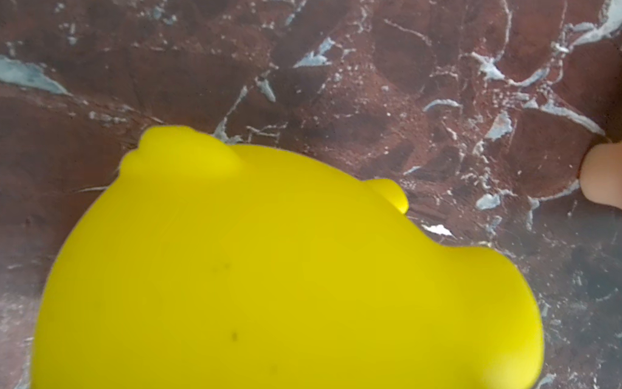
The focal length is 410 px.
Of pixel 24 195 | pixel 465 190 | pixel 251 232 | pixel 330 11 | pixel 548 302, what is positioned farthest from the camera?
pixel 548 302

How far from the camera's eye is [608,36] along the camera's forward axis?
0.210 metres

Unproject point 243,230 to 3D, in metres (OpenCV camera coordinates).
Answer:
(-0.014, 0.007, 0.080)

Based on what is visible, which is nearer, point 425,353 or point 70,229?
point 425,353

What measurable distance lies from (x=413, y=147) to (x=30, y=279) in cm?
15.4

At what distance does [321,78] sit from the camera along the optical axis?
155 millimetres

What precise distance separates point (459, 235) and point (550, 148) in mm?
58

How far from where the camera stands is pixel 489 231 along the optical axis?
0.210 m

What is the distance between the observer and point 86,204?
0.129 meters

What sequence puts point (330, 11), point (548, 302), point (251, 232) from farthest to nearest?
point (548, 302)
point (330, 11)
point (251, 232)

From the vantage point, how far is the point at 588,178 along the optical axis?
222mm

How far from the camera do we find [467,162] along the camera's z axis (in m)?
0.194

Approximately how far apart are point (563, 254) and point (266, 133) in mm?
172

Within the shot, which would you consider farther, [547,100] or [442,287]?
[547,100]

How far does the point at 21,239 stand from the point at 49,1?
73mm

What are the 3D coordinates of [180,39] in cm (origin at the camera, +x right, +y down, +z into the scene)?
(-4.4, -4.9, 12.9)

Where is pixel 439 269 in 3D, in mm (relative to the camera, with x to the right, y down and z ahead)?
(24, 14, 89)

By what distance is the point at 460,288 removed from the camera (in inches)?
3.46

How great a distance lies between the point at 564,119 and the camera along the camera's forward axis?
0.695ft

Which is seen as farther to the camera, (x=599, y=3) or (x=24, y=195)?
(x=599, y=3)

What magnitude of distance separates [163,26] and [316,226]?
0.087 meters

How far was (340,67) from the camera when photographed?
0.515 feet
